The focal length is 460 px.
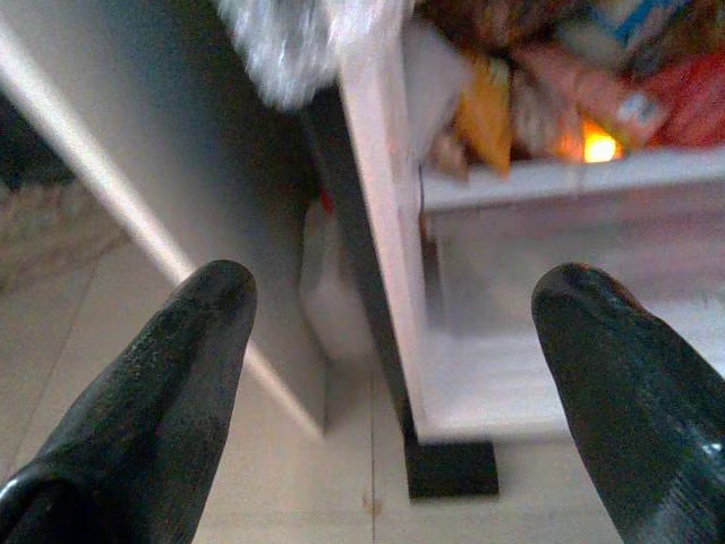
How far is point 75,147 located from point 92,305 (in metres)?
0.67

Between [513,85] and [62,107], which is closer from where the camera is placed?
[62,107]

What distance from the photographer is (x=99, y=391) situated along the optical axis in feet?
0.20

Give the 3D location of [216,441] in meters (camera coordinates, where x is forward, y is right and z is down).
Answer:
(0.075, -0.024, 0.028)

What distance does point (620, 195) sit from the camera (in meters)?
0.37

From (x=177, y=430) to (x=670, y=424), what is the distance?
0.214 ft

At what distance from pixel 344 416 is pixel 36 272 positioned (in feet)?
2.15

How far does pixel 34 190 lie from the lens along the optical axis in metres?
0.99

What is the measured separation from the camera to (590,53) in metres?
0.36

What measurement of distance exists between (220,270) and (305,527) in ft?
2.00

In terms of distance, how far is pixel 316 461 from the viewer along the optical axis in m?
0.64

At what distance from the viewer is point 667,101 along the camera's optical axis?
35.5cm

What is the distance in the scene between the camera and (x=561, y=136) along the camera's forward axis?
35.9 cm

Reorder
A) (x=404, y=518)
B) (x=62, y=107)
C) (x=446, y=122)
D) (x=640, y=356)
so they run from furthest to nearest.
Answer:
(x=404, y=518)
(x=446, y=122)
(x=62, y=107)
(x=640, y=356)

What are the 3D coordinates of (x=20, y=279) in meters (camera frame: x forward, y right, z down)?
(0.862, -0.648, 0.017)

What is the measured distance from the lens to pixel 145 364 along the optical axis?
6.5 centimetres

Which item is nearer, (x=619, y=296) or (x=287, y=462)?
(x=619, y=296)

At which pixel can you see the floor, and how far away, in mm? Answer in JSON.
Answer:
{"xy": [282, 486], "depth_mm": 628}
